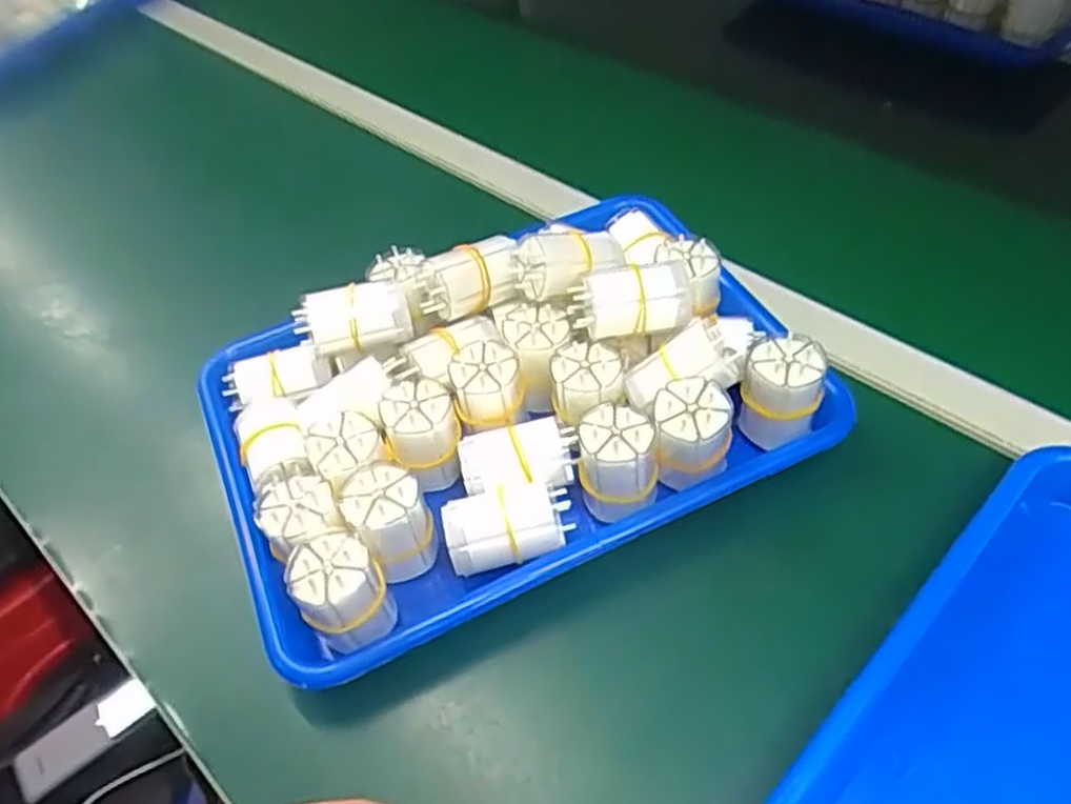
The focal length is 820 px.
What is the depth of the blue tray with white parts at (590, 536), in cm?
46.3
